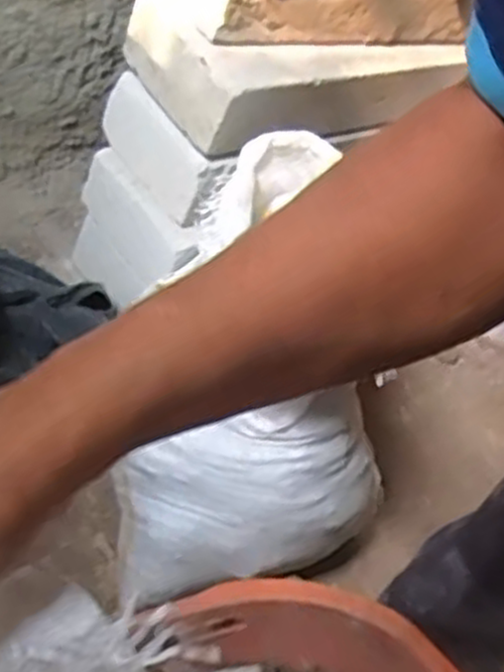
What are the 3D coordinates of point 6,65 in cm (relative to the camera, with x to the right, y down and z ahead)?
(-29.8, -32.9, 89.3)

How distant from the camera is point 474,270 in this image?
0.311m

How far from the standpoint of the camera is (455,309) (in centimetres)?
31.7

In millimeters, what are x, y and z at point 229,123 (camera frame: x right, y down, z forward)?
(-26, -234, 834)

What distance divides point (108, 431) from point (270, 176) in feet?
2.080

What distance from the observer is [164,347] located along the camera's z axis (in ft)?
0.898

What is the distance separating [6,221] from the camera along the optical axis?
40.71 inches

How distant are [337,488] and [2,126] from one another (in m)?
0.609

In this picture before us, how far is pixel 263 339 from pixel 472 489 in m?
0.919

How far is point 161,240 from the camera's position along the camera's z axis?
3.078ft

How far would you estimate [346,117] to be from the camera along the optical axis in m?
0.965

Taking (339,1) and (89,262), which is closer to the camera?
(339,1)

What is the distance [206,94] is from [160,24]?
133 mm

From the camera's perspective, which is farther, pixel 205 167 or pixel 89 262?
pixel 89 262

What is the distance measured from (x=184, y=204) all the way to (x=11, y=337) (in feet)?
0.841

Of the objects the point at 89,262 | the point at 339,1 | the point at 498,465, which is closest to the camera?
the point at 339,1

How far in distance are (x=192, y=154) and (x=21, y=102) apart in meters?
0.257

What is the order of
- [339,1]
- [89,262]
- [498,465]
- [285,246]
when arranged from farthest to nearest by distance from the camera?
[498,465], [89,262], [339,1], [285,246]

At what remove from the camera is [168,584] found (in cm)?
78.9

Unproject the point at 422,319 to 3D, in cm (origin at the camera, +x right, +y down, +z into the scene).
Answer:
(6.6, -0.8, 31.3)

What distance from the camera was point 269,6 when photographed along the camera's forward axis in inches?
32.38

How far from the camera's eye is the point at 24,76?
92.3cm
